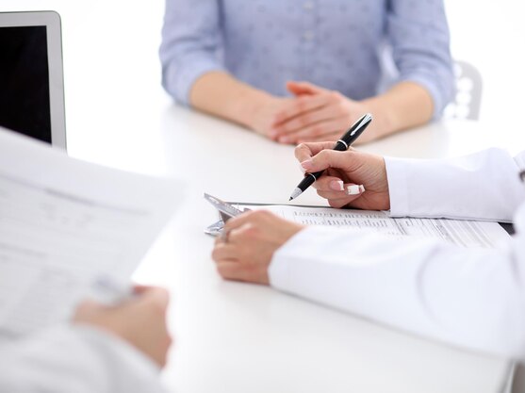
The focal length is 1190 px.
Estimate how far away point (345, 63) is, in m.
1.80
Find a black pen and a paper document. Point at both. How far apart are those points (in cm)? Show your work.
Black pen: at (336, 147), depth ≈ 131.5 cm
Paper document: at (398, 225), depth ≈ 122.9 cm
Difference across the image ≈ 10.3 cm
Depth difference = 131.5 - 122.9 = 8.6 cm
Distance = sqrt(difference across the image^2 + depth difference^2) = sqrt(10.3^2 + 8.6^2) = 13.4 cm
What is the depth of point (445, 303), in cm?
102.2
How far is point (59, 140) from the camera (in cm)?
129.8
